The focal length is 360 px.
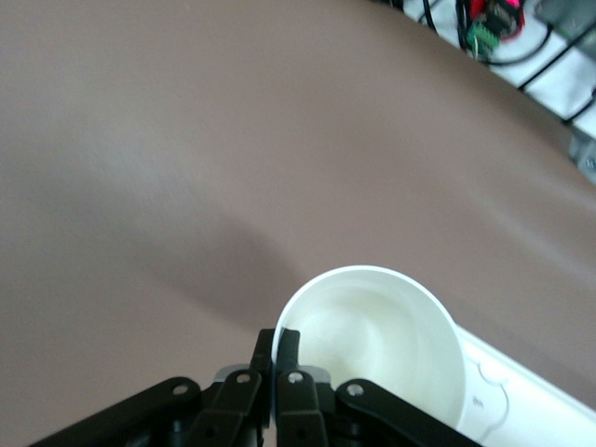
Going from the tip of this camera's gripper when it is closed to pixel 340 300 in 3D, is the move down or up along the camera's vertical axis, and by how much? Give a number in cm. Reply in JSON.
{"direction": "up", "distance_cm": 2.2}

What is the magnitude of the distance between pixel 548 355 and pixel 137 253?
360mm

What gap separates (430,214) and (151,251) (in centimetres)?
24.3

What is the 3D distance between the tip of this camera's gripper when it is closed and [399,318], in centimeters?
6.3

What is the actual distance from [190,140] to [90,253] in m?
0.128

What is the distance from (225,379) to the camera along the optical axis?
120mm

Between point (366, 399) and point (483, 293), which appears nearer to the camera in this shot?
point (366, 399)

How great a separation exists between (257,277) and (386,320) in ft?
0.464

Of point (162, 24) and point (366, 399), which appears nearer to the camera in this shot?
point (366, 399)

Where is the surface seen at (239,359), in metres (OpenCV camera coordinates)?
(-0.050, 0.109, 0.295)

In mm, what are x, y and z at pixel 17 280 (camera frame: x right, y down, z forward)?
(-235, 44, 296)

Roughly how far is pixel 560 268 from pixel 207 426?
0.339 meters

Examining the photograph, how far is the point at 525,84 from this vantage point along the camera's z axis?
34.3 cm

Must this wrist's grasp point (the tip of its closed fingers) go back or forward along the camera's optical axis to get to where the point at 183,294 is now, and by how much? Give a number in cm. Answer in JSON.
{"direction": "forward", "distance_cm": 13.6}

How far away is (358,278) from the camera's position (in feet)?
0.554

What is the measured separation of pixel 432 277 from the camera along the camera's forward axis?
0.310m

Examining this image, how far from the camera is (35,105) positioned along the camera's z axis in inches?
12.40

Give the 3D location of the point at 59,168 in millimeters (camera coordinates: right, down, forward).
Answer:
(-209, -51, 309)

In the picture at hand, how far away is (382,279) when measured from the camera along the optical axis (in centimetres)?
16.3

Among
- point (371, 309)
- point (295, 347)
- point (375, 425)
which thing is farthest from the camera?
point (371, 309)

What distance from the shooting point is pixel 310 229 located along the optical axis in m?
0.311

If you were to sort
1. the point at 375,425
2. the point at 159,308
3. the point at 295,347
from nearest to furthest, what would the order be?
the point at 375,425
the point at 295,347
the point at 159,308

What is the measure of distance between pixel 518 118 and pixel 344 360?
0.280m

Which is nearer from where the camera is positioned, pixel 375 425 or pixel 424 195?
pixel 375 425

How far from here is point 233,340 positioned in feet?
0.974

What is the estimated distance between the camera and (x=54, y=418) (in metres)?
0.283

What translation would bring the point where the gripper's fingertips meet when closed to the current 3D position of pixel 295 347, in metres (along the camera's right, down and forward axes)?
(0.008, -0.014, -0.019)
